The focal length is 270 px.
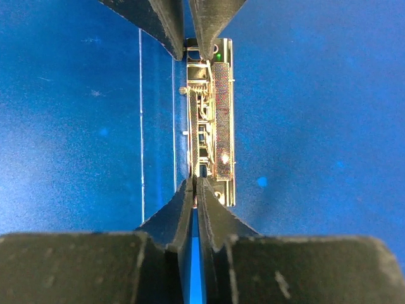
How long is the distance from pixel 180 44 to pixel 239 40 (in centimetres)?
4.8

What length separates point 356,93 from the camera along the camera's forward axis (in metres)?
0.183

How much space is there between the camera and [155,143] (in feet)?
0.509

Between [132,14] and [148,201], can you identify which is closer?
[132,14]

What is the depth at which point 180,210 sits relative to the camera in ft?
0.315

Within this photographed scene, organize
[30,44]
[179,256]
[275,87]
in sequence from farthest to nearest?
[275,87]
[30,44]
[179,256]

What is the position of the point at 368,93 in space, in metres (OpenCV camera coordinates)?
(0.112, -0.039, 0.185)

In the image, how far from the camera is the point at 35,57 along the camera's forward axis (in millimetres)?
144

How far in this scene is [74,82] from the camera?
0.484ft

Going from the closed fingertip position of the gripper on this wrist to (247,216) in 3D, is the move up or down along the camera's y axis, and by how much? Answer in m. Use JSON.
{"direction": "down", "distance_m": 0.021}

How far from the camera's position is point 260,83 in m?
0.169

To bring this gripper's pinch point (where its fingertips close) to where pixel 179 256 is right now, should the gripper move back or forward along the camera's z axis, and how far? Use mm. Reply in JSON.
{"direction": "back", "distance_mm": 102}

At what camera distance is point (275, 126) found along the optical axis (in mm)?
170

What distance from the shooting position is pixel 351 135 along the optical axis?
0.181 meters

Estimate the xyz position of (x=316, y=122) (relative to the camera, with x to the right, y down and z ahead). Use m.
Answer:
(0.073, -0.019, 0.176)

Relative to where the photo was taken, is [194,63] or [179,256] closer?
[179,256]

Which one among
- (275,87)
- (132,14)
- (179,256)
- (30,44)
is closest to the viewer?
(179,256)

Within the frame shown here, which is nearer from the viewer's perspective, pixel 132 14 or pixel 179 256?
pixel 179 256

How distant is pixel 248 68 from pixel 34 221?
14.8cm

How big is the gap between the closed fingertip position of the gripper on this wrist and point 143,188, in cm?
2.9

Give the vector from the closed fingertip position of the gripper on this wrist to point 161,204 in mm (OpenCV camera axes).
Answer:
(-19, 12, 6)

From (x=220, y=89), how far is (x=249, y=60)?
29mm

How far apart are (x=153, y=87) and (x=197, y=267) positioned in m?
0.098

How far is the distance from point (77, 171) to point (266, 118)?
114 mm

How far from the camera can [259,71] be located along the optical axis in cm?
16.9

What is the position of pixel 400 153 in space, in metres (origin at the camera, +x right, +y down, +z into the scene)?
(0.136, 0.001, 0.189)

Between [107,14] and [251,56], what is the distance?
0.285 feet
